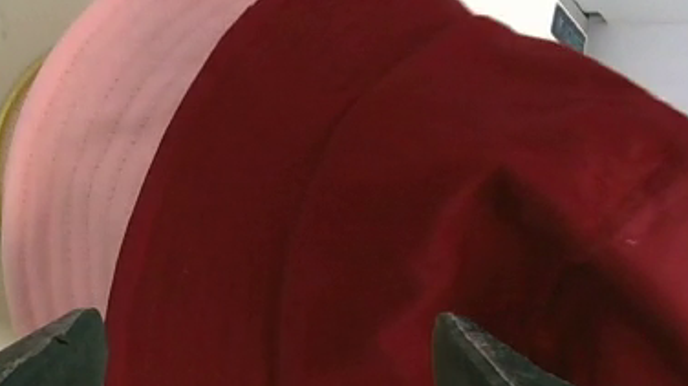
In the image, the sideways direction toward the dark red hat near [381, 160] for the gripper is right.
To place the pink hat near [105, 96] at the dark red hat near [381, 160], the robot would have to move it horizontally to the right in the image.
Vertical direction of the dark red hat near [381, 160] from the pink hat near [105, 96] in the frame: down
